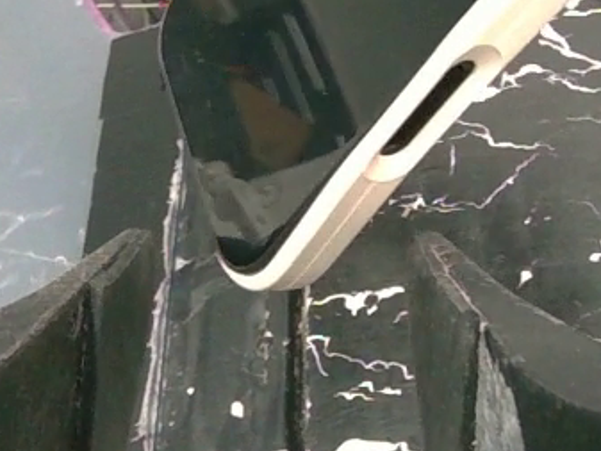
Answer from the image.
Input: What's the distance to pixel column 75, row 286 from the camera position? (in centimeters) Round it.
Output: 11 cm
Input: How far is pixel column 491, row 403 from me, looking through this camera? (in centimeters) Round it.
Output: 9 cm
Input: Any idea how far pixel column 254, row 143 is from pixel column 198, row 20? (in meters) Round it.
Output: 0.04 m
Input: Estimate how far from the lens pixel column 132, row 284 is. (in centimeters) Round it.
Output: 14 cm
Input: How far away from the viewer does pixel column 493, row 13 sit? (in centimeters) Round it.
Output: 9 cm
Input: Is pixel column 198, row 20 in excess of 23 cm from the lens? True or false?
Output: False
